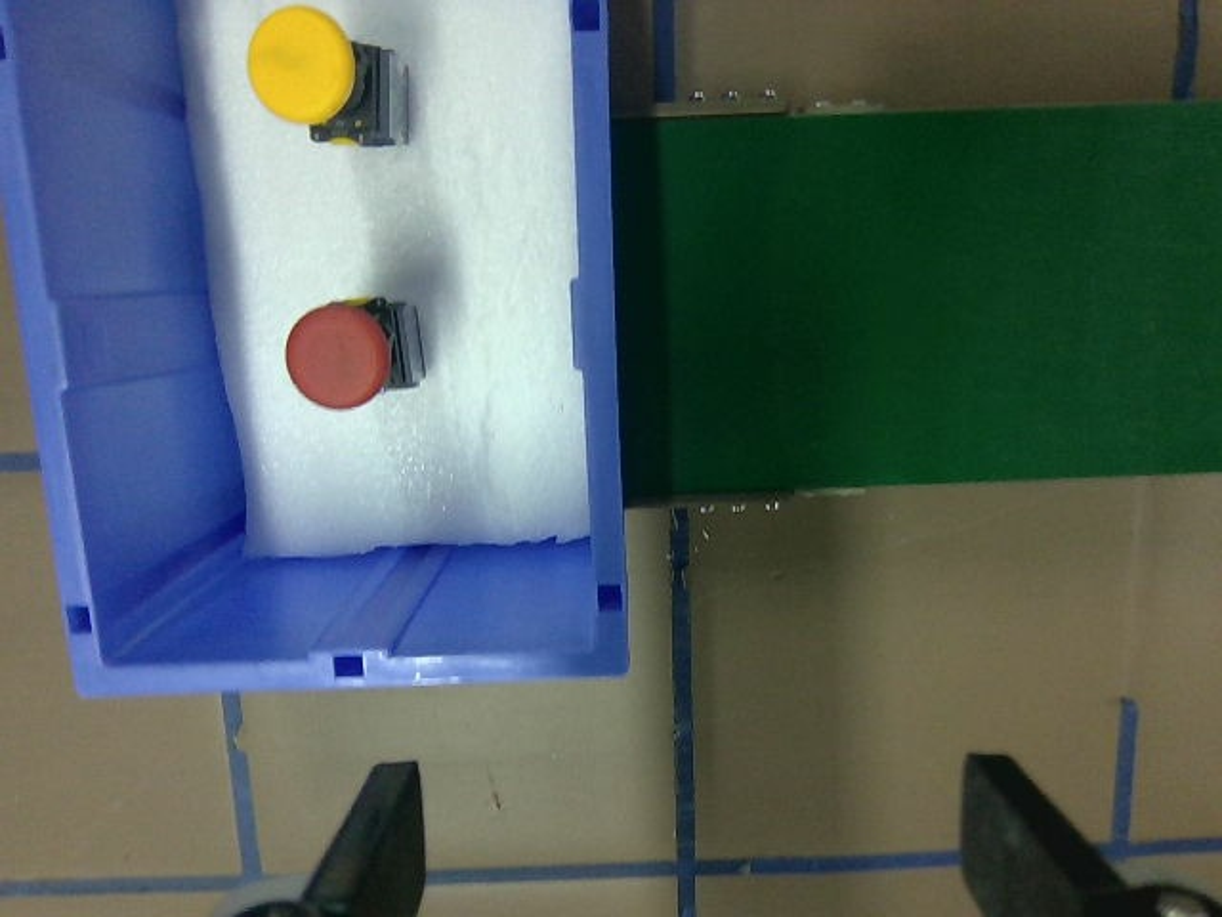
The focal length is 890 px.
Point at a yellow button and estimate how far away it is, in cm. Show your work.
Position in the image: (302, 65)
Edge pixels: (249, 64), (354, 64)
Size in pixels = 354 - 249 = 105 px
True size ≈ 3.7 cm
Distance from the camera = focal length × true size / size in pixels = 890 × 3.7 / 105 = 31.4 cm
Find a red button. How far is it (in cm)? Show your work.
Position in the image: (337, 352)
Edge pixels: (337, 304), (337, 407)
Size in pixels = 407 - 304 = 103 px
True size ≈ 3.8 cm
Distance from the camera = focal length × true size / size in pixels = 890 × 3.8 / 103 = 32.8 cm
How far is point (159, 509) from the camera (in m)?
0.36
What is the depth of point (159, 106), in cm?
36.9
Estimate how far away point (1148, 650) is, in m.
0.47
